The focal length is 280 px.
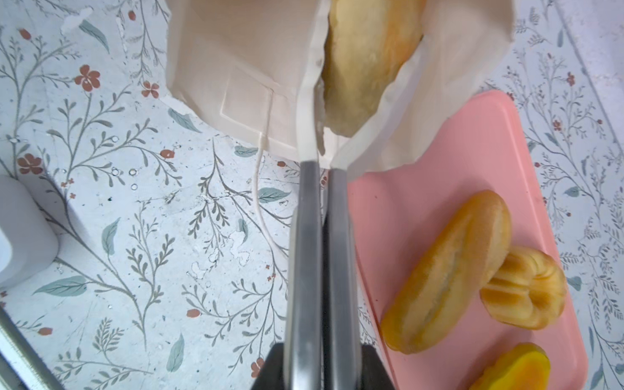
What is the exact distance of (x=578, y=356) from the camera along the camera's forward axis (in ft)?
1.170

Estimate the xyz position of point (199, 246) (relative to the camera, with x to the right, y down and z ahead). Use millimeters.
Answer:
(-101, 43, 259)

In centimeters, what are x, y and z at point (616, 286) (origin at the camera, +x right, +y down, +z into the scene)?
(45.3, 12.8, 39.7)

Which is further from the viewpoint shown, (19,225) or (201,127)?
(201,127)

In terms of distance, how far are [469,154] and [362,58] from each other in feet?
0.937

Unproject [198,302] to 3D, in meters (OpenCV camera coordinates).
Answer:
(-0.100, 0.089, 0.255)

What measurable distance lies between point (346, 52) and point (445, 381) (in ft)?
1.132

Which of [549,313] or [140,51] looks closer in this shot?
[140,51]

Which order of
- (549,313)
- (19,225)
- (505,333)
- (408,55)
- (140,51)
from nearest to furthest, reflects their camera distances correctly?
(408,55) < (19,225) < (140,51) < (549,313) < (505,333)

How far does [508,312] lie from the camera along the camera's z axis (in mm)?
299

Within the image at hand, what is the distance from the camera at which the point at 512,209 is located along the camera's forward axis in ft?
1.144

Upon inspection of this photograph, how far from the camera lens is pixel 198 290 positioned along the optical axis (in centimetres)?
25.6

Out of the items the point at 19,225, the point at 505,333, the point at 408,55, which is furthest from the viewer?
the point at 505,333

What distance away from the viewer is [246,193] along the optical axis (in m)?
0.272

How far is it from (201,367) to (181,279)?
0.075m

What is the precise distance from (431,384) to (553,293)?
0.165m

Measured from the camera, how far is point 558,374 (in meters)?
0.351

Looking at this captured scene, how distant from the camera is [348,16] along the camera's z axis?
108mm

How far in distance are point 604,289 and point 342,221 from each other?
20.93 inches

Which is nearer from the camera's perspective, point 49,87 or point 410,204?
point 49,87

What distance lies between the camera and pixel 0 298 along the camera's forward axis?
0.728 feet

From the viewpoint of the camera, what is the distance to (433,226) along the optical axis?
0.319 metres

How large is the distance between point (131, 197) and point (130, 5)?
159 millimetres
